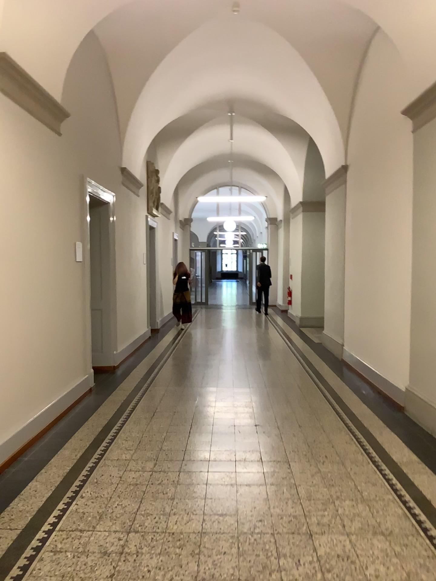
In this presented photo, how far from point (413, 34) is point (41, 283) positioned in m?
4.15

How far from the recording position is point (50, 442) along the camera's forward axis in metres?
3.96

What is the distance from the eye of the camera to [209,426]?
4.41 meters

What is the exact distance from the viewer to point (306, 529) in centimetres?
272

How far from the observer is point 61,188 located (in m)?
4.88

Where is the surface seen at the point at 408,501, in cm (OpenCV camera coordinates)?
(118, 133, 303)

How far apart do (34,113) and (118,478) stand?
3.01 metres

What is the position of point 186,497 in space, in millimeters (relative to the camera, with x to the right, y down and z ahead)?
(-208, 1324, 3086)

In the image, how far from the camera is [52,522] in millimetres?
2779

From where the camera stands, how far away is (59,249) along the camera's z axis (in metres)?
4.79

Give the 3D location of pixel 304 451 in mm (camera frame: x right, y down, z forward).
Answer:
(674, 1287, 3836)

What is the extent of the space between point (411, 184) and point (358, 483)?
283 cm

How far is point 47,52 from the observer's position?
443 cm

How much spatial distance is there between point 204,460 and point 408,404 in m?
2.27

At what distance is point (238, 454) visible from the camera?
12.4ft

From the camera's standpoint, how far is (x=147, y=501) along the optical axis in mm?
3025
